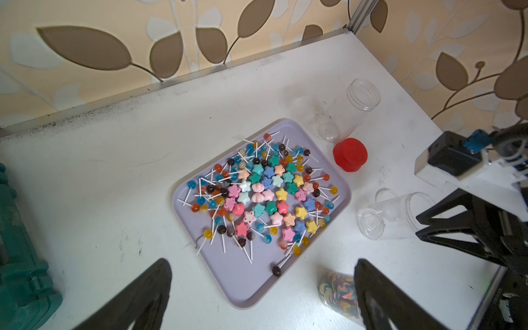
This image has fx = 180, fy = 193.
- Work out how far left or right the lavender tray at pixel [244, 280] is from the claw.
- About 3.0 cm to the left.
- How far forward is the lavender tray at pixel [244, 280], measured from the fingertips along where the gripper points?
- 12.8 cm ahead.
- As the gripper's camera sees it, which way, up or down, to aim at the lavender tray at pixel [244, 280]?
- Move down in the image.
